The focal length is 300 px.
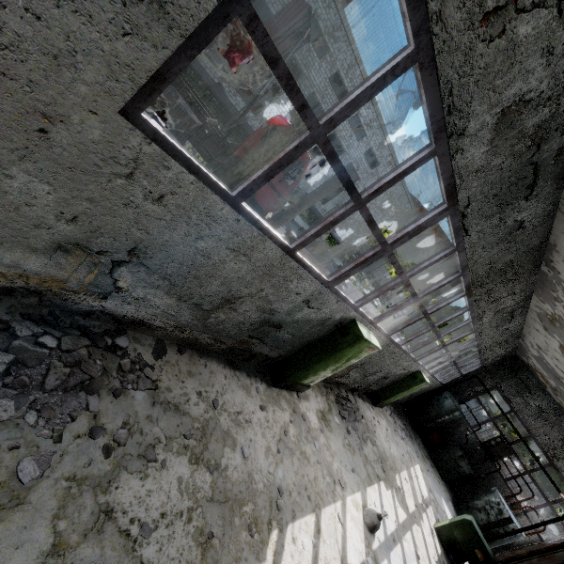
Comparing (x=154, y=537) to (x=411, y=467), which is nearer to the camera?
(x=154, y=537)

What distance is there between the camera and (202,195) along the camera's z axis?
127 inches

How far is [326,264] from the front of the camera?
977 inches

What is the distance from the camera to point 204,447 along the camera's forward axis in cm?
462

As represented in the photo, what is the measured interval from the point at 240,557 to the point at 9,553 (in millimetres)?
2758

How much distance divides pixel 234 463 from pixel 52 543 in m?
2.62

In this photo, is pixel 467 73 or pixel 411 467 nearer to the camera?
pixel 467 73

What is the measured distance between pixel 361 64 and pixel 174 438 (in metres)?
30.0

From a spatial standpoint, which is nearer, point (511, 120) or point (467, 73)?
point (467, 73)

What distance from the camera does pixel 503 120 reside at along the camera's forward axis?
3.63m

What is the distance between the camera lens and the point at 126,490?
11.3ft

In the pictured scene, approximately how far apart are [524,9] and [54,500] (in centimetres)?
633

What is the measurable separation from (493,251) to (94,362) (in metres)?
7.39

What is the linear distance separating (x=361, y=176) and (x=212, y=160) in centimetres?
2837

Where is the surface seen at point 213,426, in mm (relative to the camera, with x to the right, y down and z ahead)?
(-1119, 2369, 5013)

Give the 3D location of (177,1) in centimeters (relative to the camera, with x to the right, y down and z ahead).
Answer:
(-71, -190, 202)

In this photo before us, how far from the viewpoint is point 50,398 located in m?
3.31

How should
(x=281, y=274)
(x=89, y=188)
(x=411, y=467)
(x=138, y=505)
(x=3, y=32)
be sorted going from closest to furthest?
(x=3, y=32) < (x=89, y=188) < (x=138, y=505) < (x=281, y=274) < (x=411, y=467)

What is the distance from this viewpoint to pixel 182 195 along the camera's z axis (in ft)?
10.4

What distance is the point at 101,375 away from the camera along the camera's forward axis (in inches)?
155

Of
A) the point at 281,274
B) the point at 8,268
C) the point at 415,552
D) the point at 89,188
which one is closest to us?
the point at 89,188

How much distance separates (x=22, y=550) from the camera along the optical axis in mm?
2563

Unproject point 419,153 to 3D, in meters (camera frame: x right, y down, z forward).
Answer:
(1.76, -1.64, 3.78)
